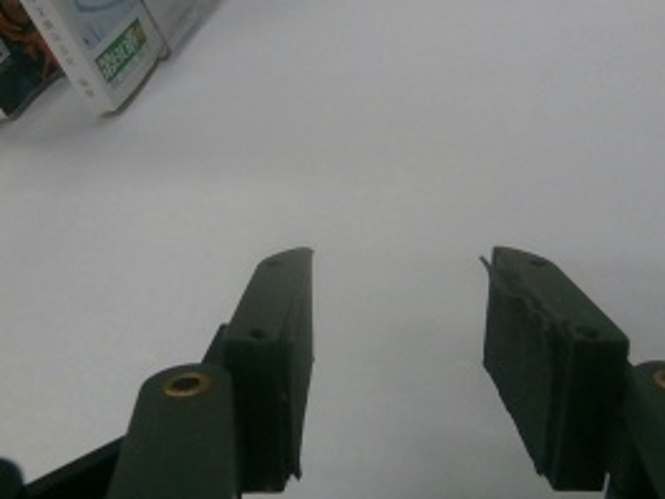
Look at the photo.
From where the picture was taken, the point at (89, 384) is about 0.186 m away.
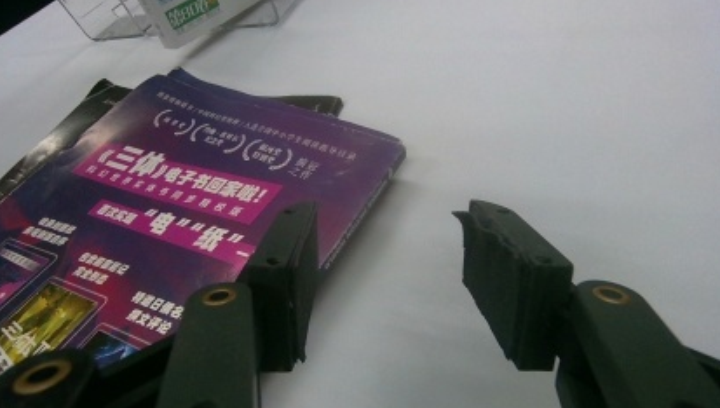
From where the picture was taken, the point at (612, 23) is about 0.225 m away.
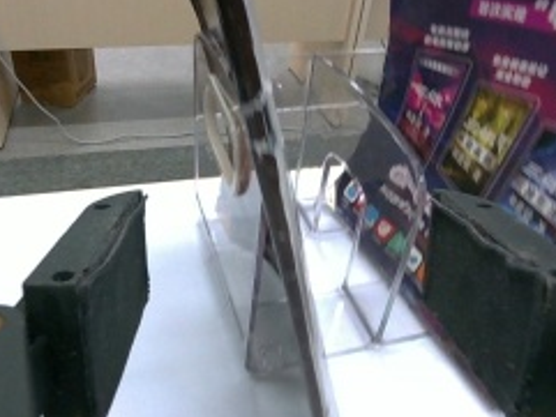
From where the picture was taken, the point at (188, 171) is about 1.540 m away.
